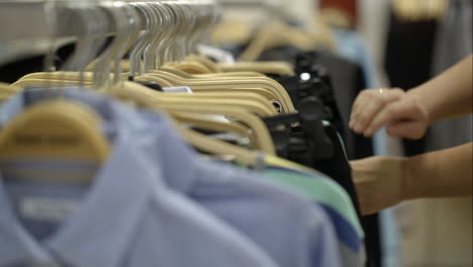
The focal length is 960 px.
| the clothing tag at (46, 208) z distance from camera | 91.2 cm |
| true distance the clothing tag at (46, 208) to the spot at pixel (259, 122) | 24.6 cm |
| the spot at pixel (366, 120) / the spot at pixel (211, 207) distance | 31.8 cm |
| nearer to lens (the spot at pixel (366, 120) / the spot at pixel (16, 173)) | The spot at pixel (16, 173) |
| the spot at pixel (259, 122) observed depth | 102.0 cm |
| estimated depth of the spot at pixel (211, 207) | 91.0 cm |
